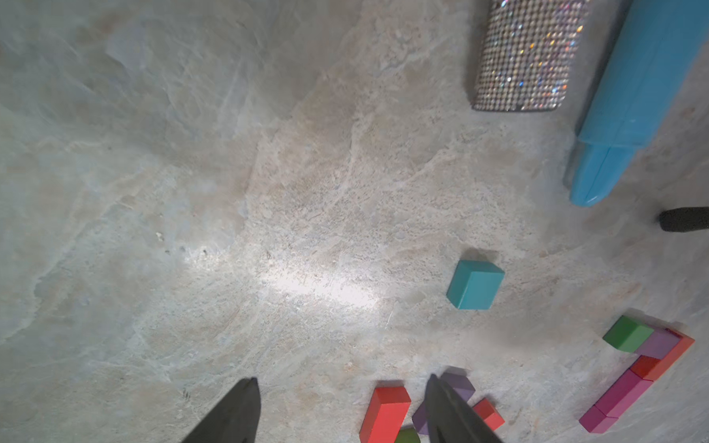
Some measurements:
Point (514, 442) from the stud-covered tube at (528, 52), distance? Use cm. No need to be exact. About 41 centimeters
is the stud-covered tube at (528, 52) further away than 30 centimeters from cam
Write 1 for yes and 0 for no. 0
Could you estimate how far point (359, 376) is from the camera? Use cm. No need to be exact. About 21 centimeters
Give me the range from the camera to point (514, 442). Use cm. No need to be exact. About 32 centimeters
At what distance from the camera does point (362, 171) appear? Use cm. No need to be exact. About 15 centimeters
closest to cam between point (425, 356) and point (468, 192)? Point (468, 192)
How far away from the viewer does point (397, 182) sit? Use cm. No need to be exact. About 16 centimeters
